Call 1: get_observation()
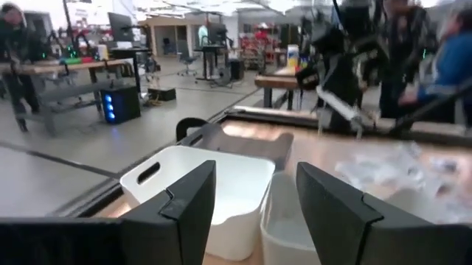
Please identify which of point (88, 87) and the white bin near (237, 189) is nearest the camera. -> white bin near (237, 189)
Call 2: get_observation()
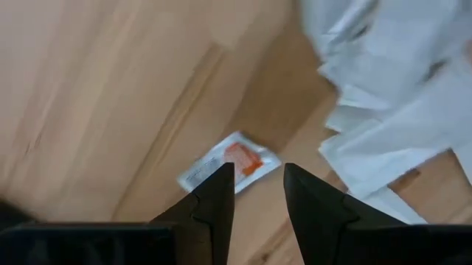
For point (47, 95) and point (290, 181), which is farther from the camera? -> point (47, 95)
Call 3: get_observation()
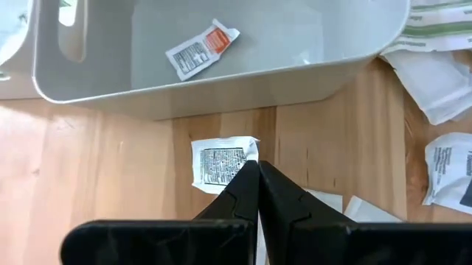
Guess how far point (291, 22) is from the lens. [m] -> 0.19
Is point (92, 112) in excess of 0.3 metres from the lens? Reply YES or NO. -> NO
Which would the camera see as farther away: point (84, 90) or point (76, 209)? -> point (76, 209)
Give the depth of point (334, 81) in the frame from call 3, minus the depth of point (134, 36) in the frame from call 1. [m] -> -3.55
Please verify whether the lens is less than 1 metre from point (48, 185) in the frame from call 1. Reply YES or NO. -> NO
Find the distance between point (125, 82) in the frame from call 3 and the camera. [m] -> 0.20
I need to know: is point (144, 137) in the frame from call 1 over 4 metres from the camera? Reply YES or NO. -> NO
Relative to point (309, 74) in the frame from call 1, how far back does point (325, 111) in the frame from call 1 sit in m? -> 0.23
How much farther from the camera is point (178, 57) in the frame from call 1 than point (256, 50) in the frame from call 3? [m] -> 4.70
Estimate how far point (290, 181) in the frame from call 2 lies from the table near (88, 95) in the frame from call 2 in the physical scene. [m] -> 0.13
